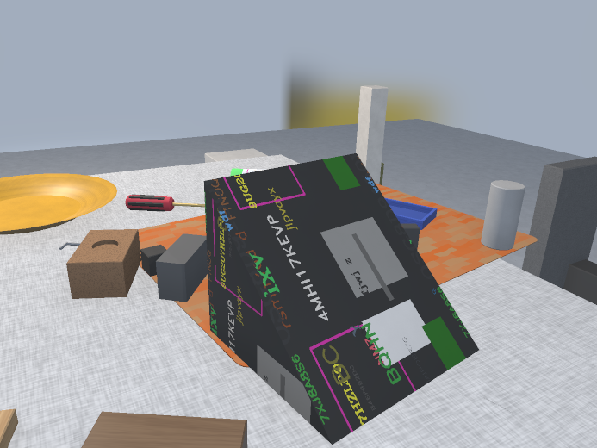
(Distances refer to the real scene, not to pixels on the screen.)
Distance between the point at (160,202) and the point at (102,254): 20 centimeters
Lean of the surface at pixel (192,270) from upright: 0 degrees
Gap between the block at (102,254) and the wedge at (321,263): 10 centimeters
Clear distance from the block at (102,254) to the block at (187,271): 3 centimeters
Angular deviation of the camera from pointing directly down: 68 degrees
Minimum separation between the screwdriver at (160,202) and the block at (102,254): 14 centimeters
